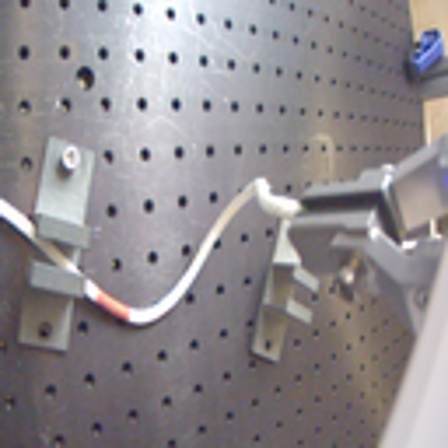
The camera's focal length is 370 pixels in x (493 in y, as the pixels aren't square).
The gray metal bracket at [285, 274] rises 2.9 cm from the work surface.
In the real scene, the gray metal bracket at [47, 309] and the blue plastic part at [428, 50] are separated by 49.1 cm, point to point.
